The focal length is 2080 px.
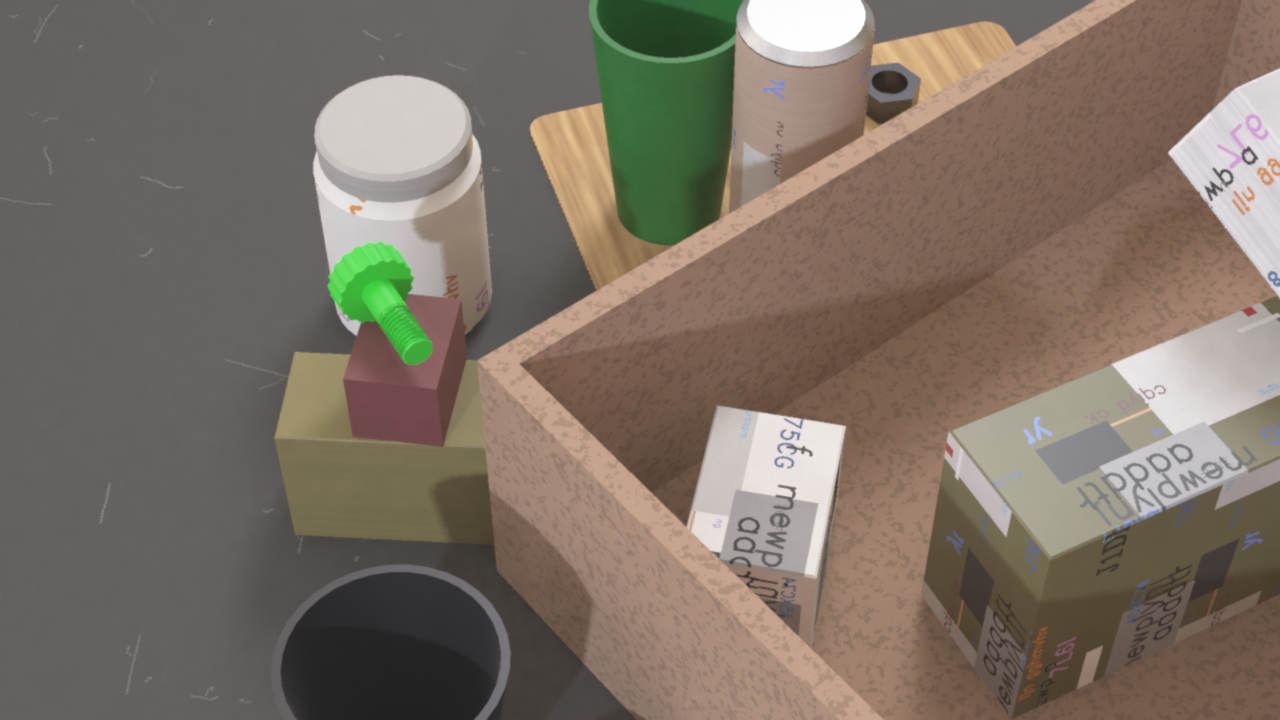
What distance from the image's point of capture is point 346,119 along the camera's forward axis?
31.75 inches

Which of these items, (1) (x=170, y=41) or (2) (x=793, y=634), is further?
(1) (x=170, y=41)

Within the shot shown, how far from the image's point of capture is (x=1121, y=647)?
740mm

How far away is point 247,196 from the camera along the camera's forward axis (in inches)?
36.38

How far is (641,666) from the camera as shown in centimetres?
71.3

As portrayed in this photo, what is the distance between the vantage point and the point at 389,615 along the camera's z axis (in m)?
0.706

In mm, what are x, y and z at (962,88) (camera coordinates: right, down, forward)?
(122, -103, 787)

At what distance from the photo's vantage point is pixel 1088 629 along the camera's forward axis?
717 mm

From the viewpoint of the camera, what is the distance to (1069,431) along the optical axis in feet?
2.302

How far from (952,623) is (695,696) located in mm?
119

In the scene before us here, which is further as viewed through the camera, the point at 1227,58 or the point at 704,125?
the point at 1227,58

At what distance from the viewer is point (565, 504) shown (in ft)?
2.285

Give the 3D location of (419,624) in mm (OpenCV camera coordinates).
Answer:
(-75, 90, 709)

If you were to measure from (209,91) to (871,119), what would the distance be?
308mm

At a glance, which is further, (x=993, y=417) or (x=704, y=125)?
(x=704, y=125)

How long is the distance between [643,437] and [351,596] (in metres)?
0.138
